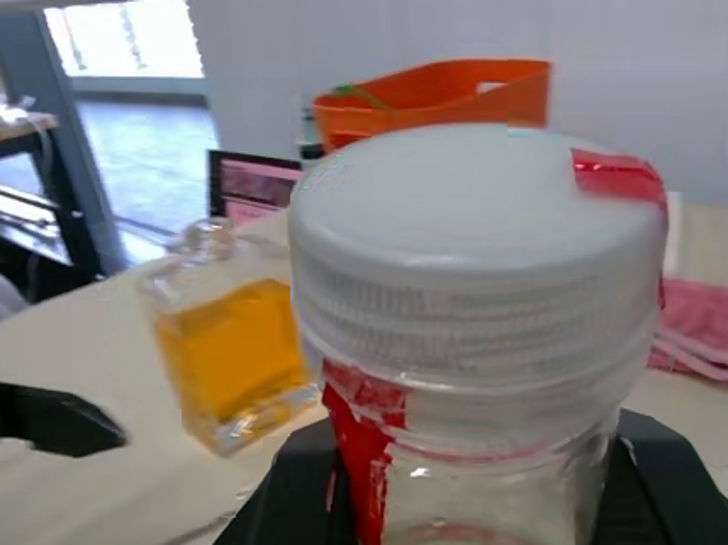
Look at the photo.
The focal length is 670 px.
To touch the yellow-orange liquid seen at (231, 352) and then the white cap seen at (460, 272), should the gripper travel to the left or right?
Options: right | left
right
From the camera's view, which side of the yellow-orange liquid seen at (231, 352) faces away from the white cap seen at (460, 272), left or right, so a sideways reach there won't hit the white cap seen at (460, 272)?
Options: left | right
left
